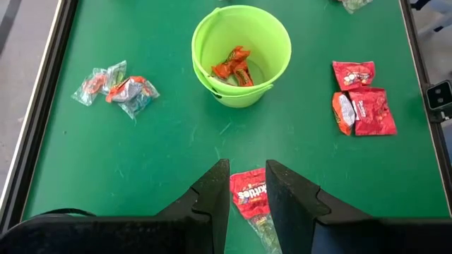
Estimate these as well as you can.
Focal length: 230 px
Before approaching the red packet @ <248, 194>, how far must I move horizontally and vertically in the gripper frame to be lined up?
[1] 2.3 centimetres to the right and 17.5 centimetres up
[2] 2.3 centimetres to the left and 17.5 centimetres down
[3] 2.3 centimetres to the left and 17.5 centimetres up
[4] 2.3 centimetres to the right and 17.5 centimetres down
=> [4] 2.3 centimetres to the right and 17.5 centimetres down
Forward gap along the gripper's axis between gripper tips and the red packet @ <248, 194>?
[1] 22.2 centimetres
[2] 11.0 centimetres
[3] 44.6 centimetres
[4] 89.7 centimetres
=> [1] 22.2 centimetres
